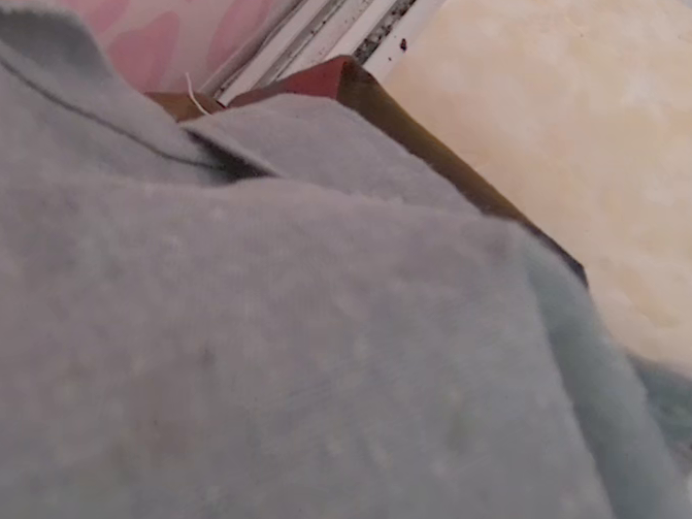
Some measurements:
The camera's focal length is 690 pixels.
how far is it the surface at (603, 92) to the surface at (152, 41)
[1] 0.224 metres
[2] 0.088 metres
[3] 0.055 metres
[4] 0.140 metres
[1]
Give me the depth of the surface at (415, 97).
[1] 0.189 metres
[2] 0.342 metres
[2]
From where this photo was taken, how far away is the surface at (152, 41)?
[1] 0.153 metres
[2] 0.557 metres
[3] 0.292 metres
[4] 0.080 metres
[3]
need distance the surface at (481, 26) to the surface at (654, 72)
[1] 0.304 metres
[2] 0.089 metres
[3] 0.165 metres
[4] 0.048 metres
[2]
